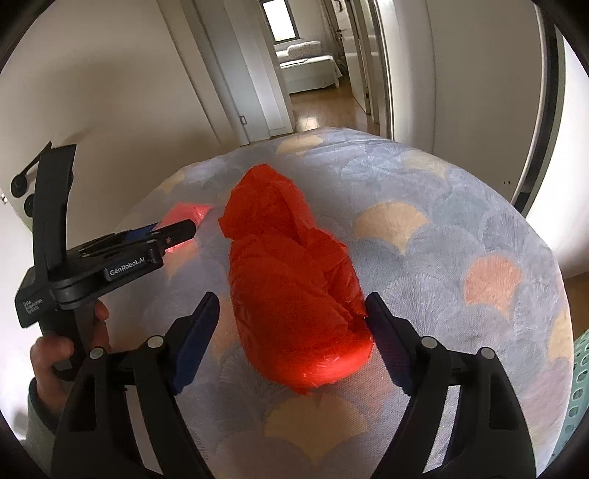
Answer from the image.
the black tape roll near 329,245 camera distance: Not in frame
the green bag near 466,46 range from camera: Not in view
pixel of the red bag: 290,279
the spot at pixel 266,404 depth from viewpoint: 108 millimeters
